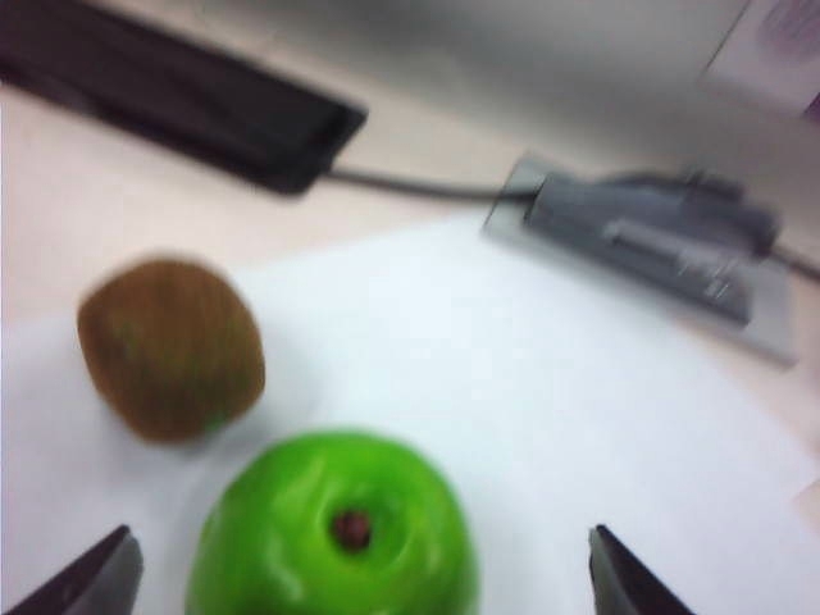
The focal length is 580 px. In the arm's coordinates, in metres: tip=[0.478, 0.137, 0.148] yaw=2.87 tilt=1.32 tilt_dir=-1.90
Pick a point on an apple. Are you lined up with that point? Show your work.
Apple: at (335, 532)
Going straight down, the gripper lands at: (333, 609)
Gap right in the image: about -0.001 m
Gap up in the image: about 0.016 m
Image right, in the arm's axes = (cos(yaw), sin(yaw)) = (cos(2.87), sin(2.87)) = (-0.963, 0.268)
Image up, in the arm's axes = (-sin(yaw), cos(yaw)) = (-0.268, -0.963)
Move = gap right * image right + gap up * image up = -0.001 * (-0.963, 0.268) + 0.016 * (-0.268, -0.963) = (-0.003, -0.016) m
Goal = tip + move = (0.478, 0.137) + (-0.003, -0.016) = (0.475, 0.121) m
Length of the move = sqrt((-0.003)^2 + (-0.016)^2) = 0.016 m
Lined up (within 0.02 m)? 0.016 < 0.02, so yes
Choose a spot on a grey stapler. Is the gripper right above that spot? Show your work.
Grey stapler: at (665, 242)
Going straight down, the gripper lands at: (333, 609)
Gap right in the image: about 0.164 m
Gap up in the image: about 0.211 m
Image right, in the arm's axes = (cos(yaw), sin(yaw)) = (cos(2.87), sin(2.87)) = (-0.963, 0.268)
Image up, in the arm's axes = (-sin(yaw), cos(yaw)) = (-0.268, -0.963)
Move = gap right * image right + gap up * image up = 0.164 * (-0.963, 0.268) + 0.211 * (-0.268, -0.963) = (-0.214, -0.159) m
Goal = tip + move = (0.478, 0.137) + (-0.214, -0.159) = (0.264, -0.022) m
Length of the move = sqrt((-0.214)^2 + (-0.159)^2) = 0.267 m
Lined up (within 0.02 m)? 0.267 >= 0.02, so no
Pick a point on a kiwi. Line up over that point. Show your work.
Kiwi: at (169, 345)
Going straight down, the gripper lands at: (333, 609)
Gap right in the image: about -0.059 m
Gap up in the image: about 0.080 m
Image right, in the arm's axes = (cos(yaw), sin(yaw)) = (cos(2.87), sin(2.87)) = (-0.963, 0.268)
Image up, in the arm's axes = (-sin(yaw), cos(yaw)) = (-0.268, -0.963)
Move = gap right * image right + gap up * image up = -0.059 * (-0.963, 0.268) + 0.080 * (-0.268, -0.963) = (0.035, -0.093) m
Goal = tip + move = (0.478, 0.137) + (0.035, -0.093) = (0.513, 0.044) m
Length of the move = sqrt(0.035^2 + (-0.093)^2) = 0.099 m
Lined up before the move (within 0.02 m)? 0.099 >= 0.02, so no
